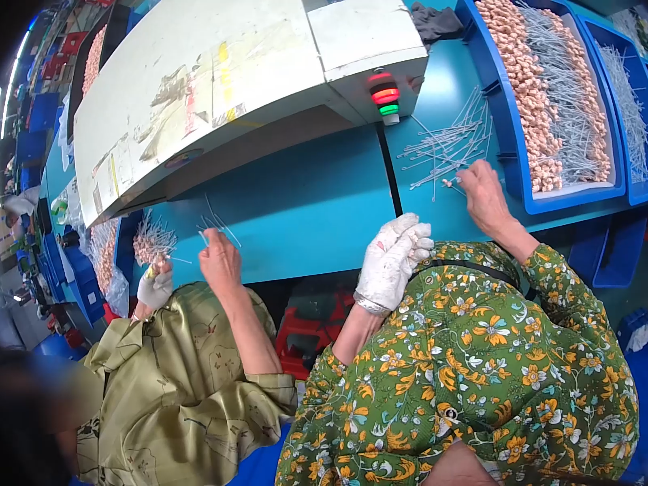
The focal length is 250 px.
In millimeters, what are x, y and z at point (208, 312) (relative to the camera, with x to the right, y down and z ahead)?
(-252, 147, 486)

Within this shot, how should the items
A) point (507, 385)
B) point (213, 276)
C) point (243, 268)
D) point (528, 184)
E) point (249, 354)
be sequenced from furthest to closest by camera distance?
1. point (243, 268)
2. point (213, 276)
3. point (249, 354)
4. point (528, 184)
5. point (507, 385)

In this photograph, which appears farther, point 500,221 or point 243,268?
point 243,268

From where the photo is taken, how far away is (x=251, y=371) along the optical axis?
1.219 feet

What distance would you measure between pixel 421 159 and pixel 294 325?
3.831 ft

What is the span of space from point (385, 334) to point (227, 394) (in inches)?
11.00

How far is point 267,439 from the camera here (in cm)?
30.8

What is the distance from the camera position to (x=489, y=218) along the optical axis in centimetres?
31.3

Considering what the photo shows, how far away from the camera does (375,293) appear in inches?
11.70

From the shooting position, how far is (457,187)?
412mm

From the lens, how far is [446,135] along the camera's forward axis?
38.9cm

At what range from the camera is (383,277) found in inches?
11.73

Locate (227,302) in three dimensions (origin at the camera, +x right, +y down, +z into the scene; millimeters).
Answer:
(-171, 102, 406)

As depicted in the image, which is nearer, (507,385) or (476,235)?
(507,385)

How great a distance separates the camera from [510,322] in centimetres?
17.9

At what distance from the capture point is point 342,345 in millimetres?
319

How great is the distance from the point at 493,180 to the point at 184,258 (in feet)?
2.518

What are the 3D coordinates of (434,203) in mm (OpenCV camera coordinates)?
(207, -76, 437)

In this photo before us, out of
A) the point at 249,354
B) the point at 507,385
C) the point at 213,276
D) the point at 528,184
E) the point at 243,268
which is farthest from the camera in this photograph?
the point at 243,268

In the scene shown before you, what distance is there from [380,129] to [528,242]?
0.320 m

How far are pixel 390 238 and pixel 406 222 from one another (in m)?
0.032

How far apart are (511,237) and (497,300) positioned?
0.483ft

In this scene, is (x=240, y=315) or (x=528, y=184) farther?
(x=240, y=315)
